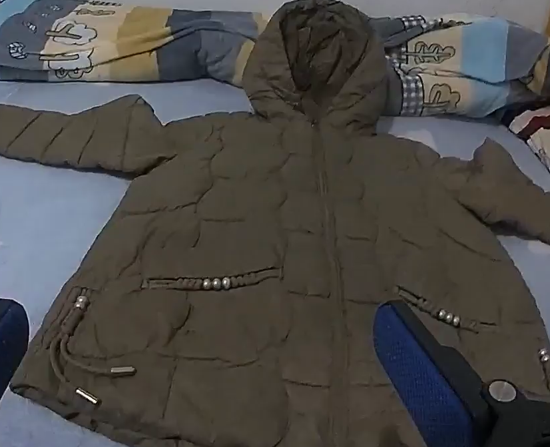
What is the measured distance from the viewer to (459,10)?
3.828ft

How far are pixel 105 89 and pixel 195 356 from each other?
0.684 m

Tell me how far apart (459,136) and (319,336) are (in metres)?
0.680

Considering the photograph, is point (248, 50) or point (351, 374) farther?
point (248, 50)

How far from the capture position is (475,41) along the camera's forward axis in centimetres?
85.4

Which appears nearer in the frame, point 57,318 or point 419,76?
point 57,318

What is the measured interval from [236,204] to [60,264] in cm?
21.6

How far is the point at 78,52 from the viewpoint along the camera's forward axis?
2.567 feet

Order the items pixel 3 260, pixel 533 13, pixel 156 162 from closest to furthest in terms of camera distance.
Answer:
pixel 3 260 → pixel 156 162 → pixel 533 13

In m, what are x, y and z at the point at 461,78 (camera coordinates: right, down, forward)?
(0.454, -0.321, 0.850)

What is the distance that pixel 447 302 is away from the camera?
40.8 centimetres

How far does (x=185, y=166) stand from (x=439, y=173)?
0.385 metres

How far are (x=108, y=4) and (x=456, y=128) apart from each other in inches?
39.25

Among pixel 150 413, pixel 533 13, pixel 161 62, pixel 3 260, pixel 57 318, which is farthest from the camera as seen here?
pixel 533 13

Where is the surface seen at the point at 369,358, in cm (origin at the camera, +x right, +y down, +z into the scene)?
(8.7, 12.0, 34.4)

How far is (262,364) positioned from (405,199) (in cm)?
33.0

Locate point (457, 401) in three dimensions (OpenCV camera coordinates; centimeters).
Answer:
(3.9, 3.7, 7.3)

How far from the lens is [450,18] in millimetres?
906

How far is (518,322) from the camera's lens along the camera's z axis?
0.391m

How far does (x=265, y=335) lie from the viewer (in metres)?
0.351

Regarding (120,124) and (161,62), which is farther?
(161,62)

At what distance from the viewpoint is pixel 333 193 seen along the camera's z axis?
21.38 inches

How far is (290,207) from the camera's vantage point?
49.8 cm
